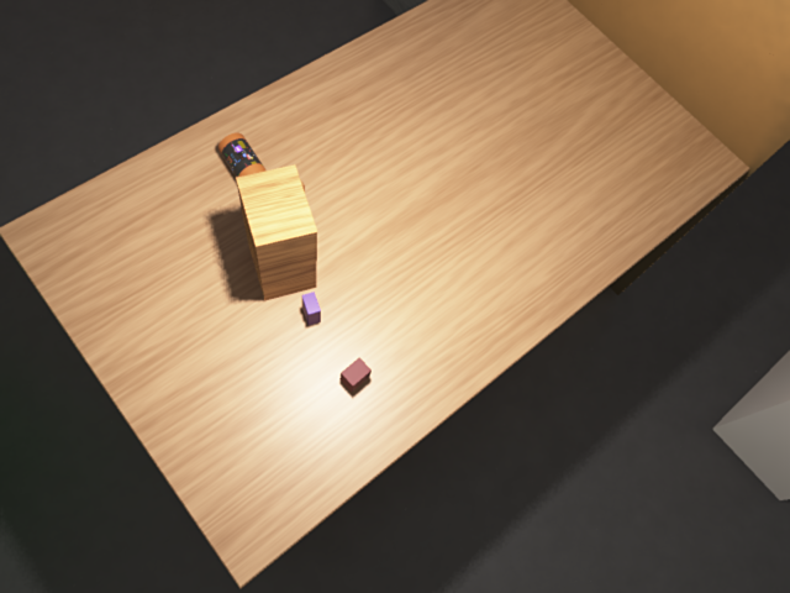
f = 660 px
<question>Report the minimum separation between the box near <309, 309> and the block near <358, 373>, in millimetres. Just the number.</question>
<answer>104</answer>
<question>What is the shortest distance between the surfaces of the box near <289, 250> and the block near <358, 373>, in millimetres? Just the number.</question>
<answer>166</answer>
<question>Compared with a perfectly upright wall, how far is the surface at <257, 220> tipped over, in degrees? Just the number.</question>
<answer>89</answer>
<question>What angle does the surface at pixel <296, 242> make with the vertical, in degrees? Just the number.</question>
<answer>1</answer>
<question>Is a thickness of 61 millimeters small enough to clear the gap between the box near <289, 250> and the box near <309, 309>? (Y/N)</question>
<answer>N.</answer>
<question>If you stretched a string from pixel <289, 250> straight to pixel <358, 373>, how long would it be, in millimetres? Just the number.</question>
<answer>245</answer>
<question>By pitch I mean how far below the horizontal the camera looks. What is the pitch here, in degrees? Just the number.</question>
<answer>66</answer>
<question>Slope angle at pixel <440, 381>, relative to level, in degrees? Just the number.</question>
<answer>0</answer>
